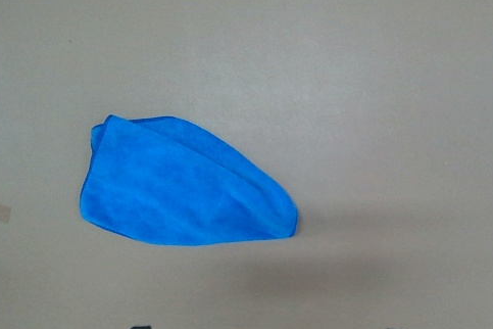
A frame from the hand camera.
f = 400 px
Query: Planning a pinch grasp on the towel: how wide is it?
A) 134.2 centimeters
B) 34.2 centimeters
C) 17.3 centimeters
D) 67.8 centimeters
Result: C) 17.3 centimeters
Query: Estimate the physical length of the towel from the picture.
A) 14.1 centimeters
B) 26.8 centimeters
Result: B) 26.8 centimeters
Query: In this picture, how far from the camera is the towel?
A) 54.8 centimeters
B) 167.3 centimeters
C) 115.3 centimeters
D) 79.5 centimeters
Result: A) 54.8 centimeters
